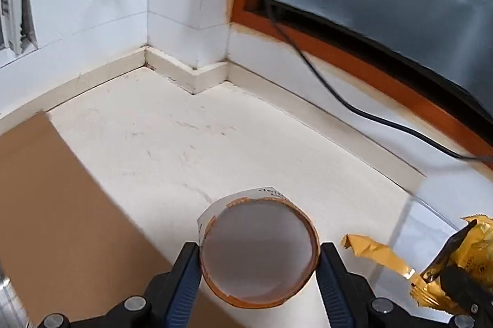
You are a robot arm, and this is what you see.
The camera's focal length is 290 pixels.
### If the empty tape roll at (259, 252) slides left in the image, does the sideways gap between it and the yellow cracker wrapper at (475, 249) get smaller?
no

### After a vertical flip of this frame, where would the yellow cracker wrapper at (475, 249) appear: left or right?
right

